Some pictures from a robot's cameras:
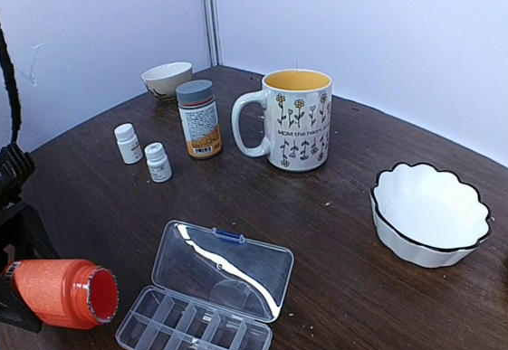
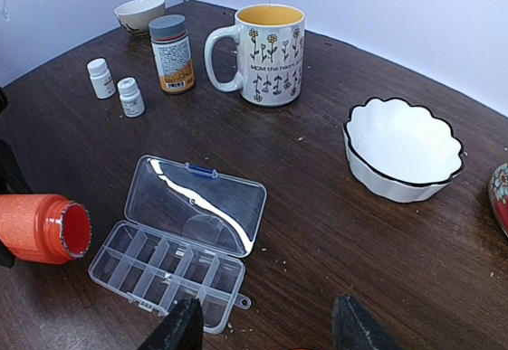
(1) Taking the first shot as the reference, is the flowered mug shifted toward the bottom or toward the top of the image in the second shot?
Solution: toward the top
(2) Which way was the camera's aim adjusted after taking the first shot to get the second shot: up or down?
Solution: down
